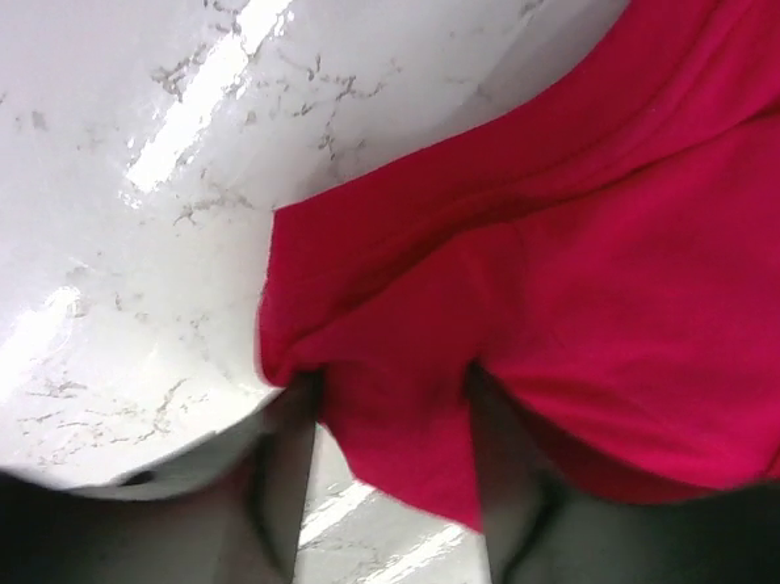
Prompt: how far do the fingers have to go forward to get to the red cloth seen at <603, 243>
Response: The red cloth seen at <603, 243> is 1.6cm ahead.

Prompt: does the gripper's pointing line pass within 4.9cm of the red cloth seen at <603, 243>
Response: No

